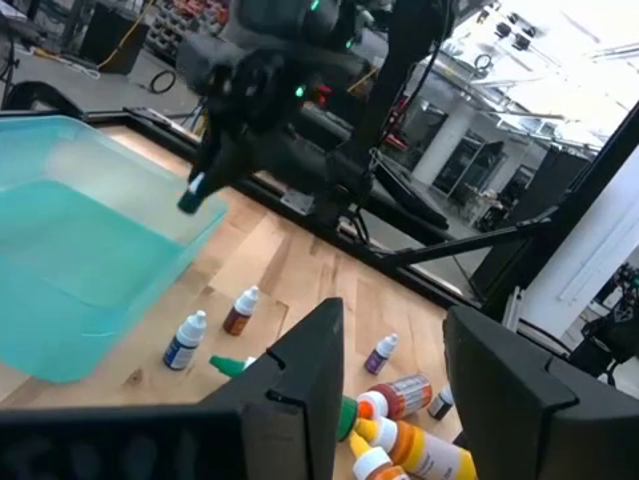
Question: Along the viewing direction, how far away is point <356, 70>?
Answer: Close to 0.382 metres.

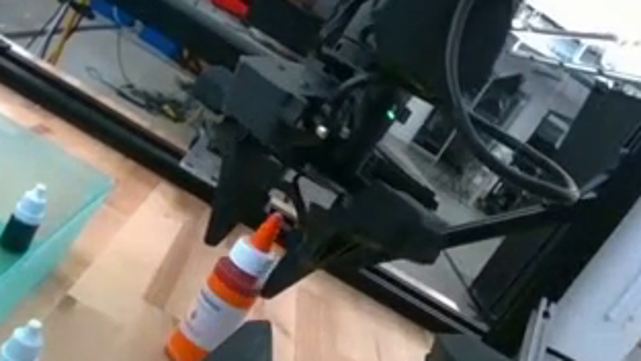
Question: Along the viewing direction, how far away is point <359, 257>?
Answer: Close to 0.426 metres.

